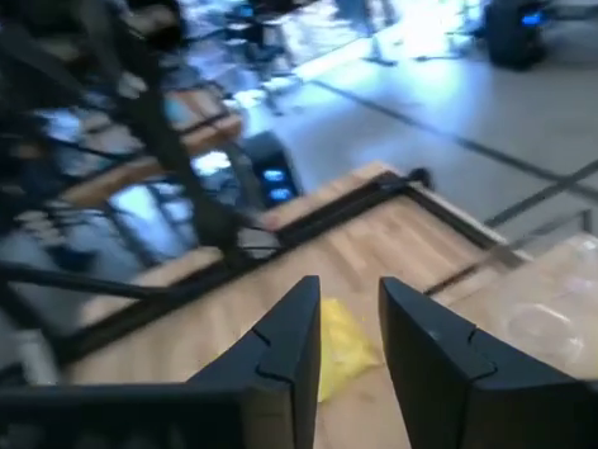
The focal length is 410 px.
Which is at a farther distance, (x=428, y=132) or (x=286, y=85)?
(x=286, y=85)

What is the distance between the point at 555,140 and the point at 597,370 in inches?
103.88

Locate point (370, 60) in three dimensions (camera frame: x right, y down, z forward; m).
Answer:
(0.890, -2.034, 5.047)

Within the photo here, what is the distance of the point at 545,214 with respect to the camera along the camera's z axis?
1998 mm

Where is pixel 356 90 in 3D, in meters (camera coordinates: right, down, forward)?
(0.637, -1.469, 4.490)

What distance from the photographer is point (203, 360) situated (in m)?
0.682

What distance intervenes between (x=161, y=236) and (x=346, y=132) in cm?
192.7

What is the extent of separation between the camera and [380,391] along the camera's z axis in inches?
20.45

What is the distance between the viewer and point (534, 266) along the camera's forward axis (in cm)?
39.4

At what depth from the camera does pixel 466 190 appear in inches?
92.46

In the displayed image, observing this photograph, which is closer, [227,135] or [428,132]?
[227,135]

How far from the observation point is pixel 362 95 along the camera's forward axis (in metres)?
4.299

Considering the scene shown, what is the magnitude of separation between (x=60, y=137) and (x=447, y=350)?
2.271 meters

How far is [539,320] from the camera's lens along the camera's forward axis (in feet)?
1.144

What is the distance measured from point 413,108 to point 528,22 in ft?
3.655

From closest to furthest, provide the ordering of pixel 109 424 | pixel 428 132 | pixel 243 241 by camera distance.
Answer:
pixel 109 424 < pixel 243 241 < pixel 428 132

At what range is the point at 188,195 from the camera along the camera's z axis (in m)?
0.706

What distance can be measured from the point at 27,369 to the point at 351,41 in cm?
488.8

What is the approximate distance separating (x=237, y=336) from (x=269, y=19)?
4.615m

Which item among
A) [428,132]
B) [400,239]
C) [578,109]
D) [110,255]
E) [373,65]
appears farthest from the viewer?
[373,65]

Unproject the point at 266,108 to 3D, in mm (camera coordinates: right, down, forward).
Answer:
(-389, -1419, 5062)

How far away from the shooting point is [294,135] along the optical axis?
13.171ft

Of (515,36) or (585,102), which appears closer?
(585,102)
